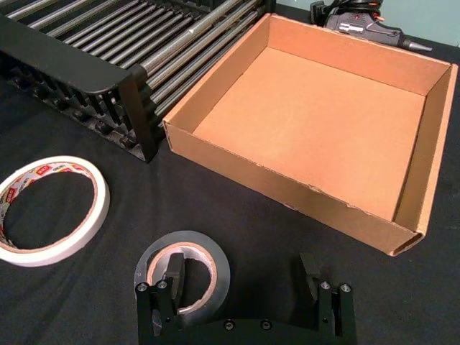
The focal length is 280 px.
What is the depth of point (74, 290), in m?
0.192
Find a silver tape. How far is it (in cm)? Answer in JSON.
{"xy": [183, 248], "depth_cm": 19.3}
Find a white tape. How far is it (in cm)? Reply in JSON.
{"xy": [50, 208], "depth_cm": 22.9}
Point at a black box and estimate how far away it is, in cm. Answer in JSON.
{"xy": [80, 68], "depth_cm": 18.9}
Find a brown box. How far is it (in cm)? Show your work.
Location: (287, 190)
Edges: (190, 92), (440, 165)
Size in the image = √((440 - 190)² + (165 - 92)²) = 260 px
Physical size ≈ 20.2 cm
Distance = focal length · physical size / size in the image = 280 · 20.2 / 260 = 21.8 cm
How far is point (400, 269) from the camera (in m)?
0.198
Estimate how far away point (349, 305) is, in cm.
14.6
